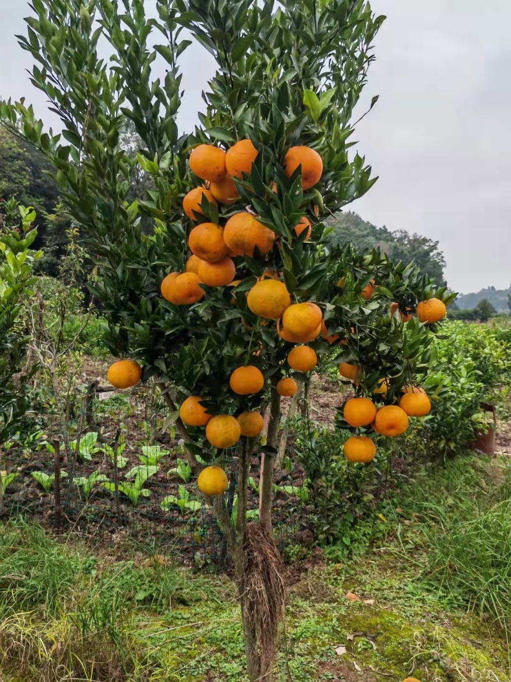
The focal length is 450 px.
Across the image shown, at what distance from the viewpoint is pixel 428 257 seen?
3269cm

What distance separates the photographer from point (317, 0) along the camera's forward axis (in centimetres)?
179

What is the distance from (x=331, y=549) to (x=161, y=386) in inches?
86.9

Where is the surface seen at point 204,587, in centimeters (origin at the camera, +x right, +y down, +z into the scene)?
(-33, 157, 284)

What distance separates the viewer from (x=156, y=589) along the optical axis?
8.95 feet

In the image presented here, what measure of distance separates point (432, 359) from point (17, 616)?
2220 mm

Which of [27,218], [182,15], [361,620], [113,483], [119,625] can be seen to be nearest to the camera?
[182,15]

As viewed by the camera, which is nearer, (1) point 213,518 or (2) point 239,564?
(2) point 239,564

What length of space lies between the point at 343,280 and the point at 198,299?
476mm

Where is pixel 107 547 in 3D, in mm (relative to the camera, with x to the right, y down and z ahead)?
(-1080, 1507, 3254)

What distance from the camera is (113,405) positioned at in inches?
228

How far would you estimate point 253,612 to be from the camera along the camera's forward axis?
5.23ft

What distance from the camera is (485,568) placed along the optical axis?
265cm

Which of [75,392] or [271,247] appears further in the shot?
[75,392]

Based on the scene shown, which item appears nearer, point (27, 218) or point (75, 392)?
point (27, 218)

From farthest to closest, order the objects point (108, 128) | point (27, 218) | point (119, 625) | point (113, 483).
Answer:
point (113, 483), point (27, 218), point (119, 625), point (108, 128)

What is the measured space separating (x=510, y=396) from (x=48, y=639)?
736cm

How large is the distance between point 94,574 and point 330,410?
4269 mm

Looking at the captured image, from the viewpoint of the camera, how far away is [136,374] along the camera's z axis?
147 centimetres

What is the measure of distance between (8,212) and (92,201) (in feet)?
6.74

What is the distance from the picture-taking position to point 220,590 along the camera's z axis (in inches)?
112

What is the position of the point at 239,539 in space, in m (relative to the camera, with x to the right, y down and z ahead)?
(-0.06, 0.74, 1.67)

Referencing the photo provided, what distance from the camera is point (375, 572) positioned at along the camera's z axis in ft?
9.66
